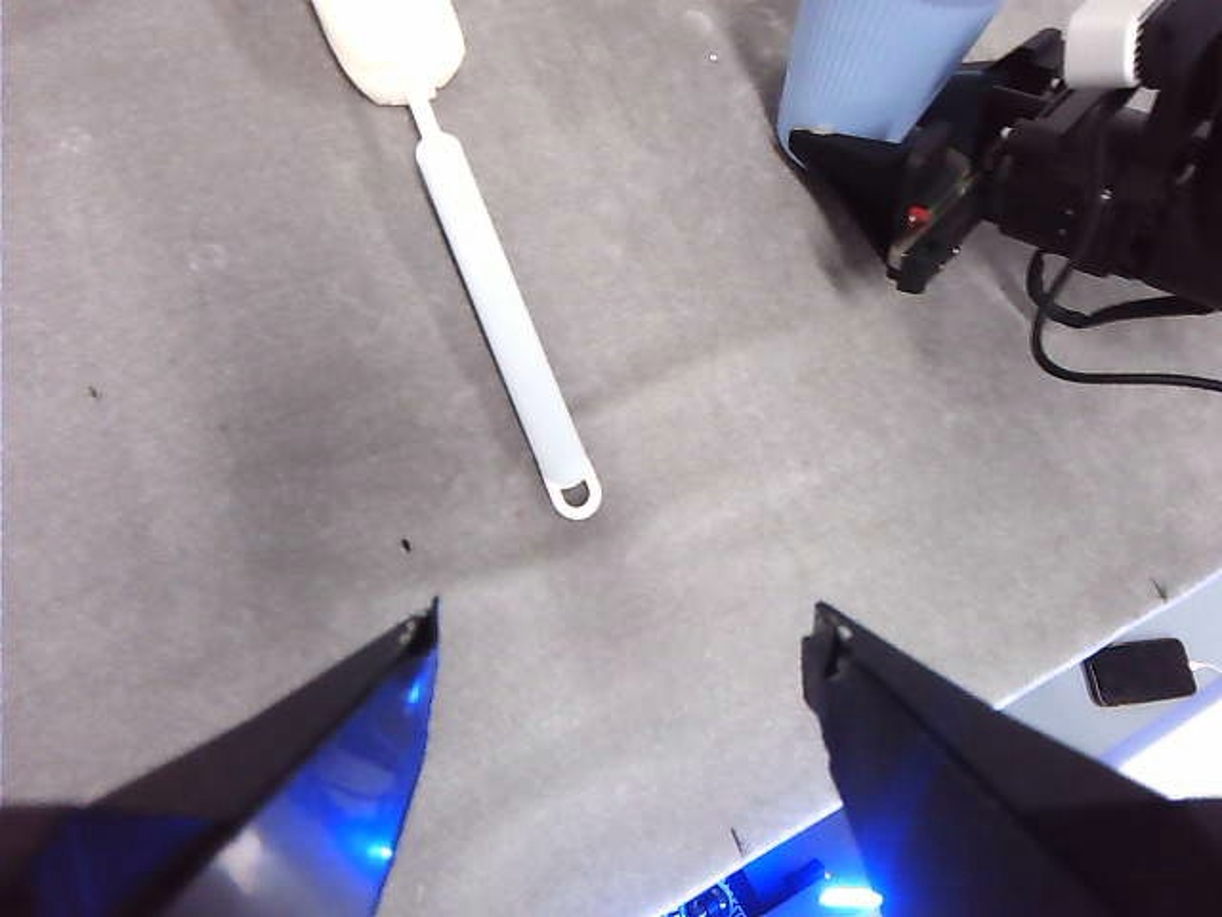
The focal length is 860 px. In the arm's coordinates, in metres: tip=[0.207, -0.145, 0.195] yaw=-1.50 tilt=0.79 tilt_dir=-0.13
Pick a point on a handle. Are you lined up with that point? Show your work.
Handle: pixel (566, 469)
Where the gripper would land if lowered straight down: (523, 749)
Error right in the picture ≈ 0.011 m
Error up in the picture ≈ 0.101 m
Picture right, in the arm's axes = (cos(yaw), sin(yaw)) = (cos(-1.50), sin(-1.50)) = (0.071, -0.997)
Picture up, in the arm's axes = (-sin(yaw), cos(yaw)) = (0.997, 0.071)
Move = error right × picture right + error up × picture up = 0.011 × (0.071, -0.997) + 0.101 × (0.997, 0.071) = (0.101, -0.004) m
New position = tip + move = (0.207, -0.145) + (0.101, -0.004) = (0.308, -0.149) m
Length of the move = √(0.101² + (-0.004)²) = 0.101 m
Lined up (within 0.02 m)? 0.101 ≥ 0.02, so no
